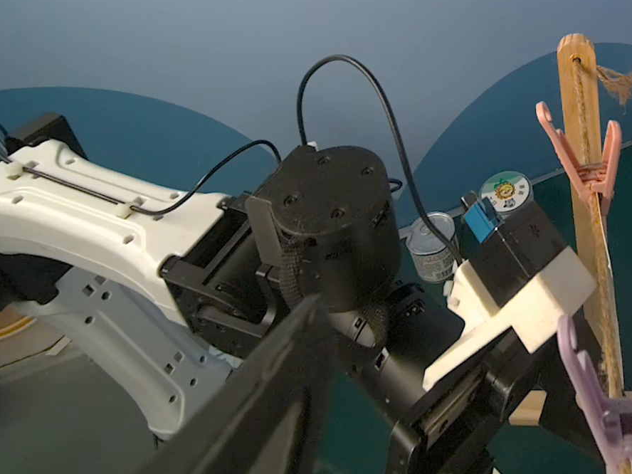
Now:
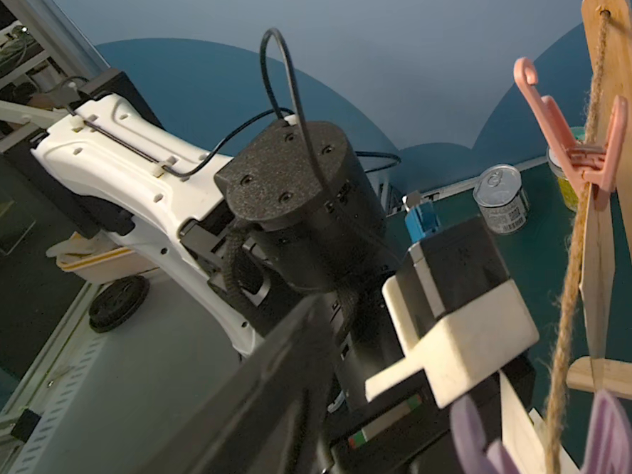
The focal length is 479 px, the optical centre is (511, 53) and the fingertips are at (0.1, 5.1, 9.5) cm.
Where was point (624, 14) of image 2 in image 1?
[591, 61]
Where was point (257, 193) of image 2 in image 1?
[306, 211]
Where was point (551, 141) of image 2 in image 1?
[564, 161]
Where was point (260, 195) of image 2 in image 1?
[309, 213]
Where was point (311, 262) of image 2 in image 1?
[338, 284]
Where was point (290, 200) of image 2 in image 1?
[342, 216]
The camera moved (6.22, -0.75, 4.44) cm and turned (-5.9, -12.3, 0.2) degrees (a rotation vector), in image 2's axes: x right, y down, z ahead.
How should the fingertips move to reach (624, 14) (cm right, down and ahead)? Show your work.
Same point in image 1: (591, 61)
Lens distortion: small
Corrected for the turn = (591, 61) rotated by (5.9, 12.3, -0.2) degrees = (703, 10)
Parallax in x = 703 - 624 = 79 px
Pixels from centre = 703 - 511 = 192 px
Depth = (focal length * move right - pixels from centre * move ahead) / parallax = (479 * 6.22 - 192 * 4.44) / 79 = (2979.38 - 852.48) / 79 = 2126.9 / 79 = 26.9 cm
Right of the camera ≈ 6.3 cm
Down from the camera ≈ -2.0 cm
Offset = (right, down, depth) - fingertips = (6.3, -2.0, 26.9) - (0.1, 5.1, 9.5) = (6.2, -7.1, 17.4) cm
Between the fingers? no
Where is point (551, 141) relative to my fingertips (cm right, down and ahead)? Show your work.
Same point in image 1: (564, 161)
Lens distortion: small
Corrected for the turn = (564, 161) rotated by (5.9, 12.3, -0.2) degrees = (671, 114)
Parallax in x = 671 - 551 = 120 px
Pixels from centre = 671 - 511 = 160 px
Depth = (focal length * move right - pixels from centre * move ahead) / parallax = (479 * 6.22 - 160 * 4.44) / 120 = (2979.38 - 710.4) / 120 = 2268.98 / 120 = 18.9 cm
Right of the camera ≈ 1.6 cm
Down from the camera ≈ 3.2 cm
Offset = (right, down, depth) - fingertips = (1.6, 3.2, 18.9) - (0.1, 5.1, 9.5) = (1.5, -1.9, 9.4) cm
Between the fingers? no
